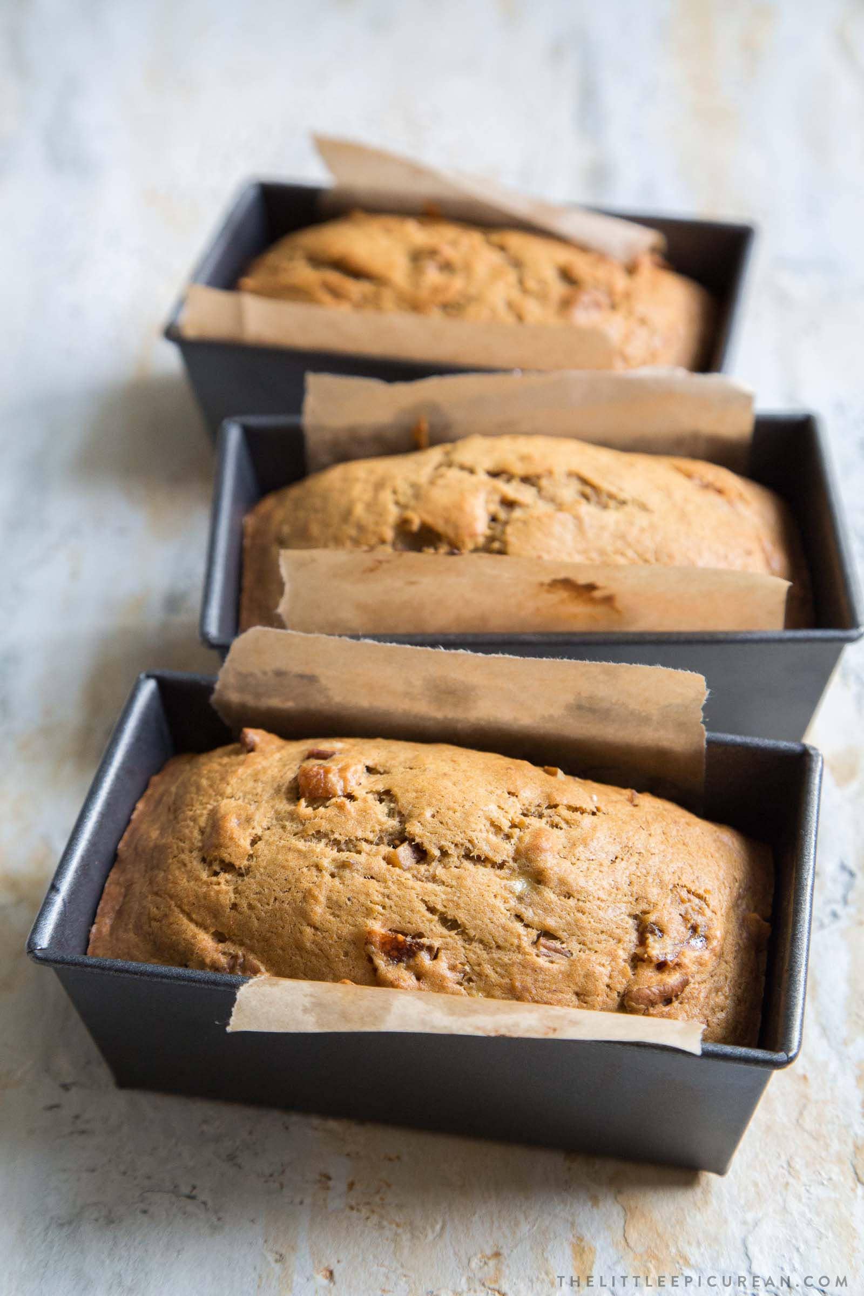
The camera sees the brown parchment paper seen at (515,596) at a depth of 17.8 in.
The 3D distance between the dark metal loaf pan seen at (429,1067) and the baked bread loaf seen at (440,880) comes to 1.5 in.
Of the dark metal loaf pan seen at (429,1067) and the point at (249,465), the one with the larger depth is the point at (249,465).
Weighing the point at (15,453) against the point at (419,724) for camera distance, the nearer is the point at (419,724).
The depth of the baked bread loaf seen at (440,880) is 15.2 in.
